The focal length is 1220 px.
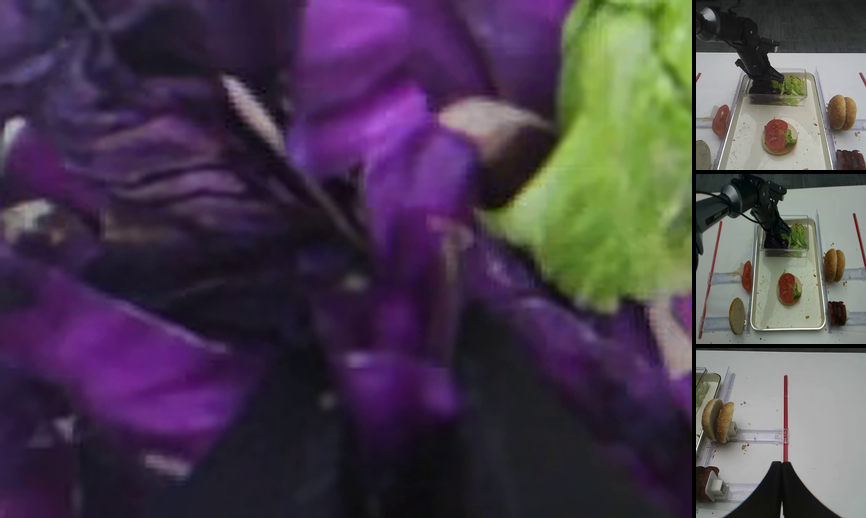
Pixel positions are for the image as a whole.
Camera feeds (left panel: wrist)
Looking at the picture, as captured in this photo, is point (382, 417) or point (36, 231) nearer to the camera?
point (382, 417)

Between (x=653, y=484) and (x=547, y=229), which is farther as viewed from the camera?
(x=653, y=484)

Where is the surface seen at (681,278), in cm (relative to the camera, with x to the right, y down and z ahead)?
(3.5, 0.2, 12.7)

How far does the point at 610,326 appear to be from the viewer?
0.13 metres

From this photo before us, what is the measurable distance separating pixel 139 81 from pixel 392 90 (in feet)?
0.10

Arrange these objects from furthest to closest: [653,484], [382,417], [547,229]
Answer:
[653,484] > [547,229] > [382,417]

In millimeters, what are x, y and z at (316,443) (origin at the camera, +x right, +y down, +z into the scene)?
(-2, 13, 91)

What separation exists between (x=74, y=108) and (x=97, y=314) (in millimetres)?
22

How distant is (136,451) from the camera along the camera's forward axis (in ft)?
0.40

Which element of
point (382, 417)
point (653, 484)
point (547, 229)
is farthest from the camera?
point (653, 484)

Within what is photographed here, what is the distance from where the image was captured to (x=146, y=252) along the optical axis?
12.6 centimetres

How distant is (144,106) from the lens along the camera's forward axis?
0.417ft

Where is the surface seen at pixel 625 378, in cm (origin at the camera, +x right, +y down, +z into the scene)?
(3.1, 1.3, 13.6)

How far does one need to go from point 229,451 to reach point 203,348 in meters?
0.03

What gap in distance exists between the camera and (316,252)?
125mm

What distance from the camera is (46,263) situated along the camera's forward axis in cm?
12.6

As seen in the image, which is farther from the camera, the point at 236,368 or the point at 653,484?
the point at 653,484

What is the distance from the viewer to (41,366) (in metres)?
0.13

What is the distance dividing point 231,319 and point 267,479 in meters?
0.04

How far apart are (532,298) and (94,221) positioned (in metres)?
0.05

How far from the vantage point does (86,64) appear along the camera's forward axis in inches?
4.98

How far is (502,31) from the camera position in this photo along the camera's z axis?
0.12 metres

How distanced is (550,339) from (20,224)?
0.06 m
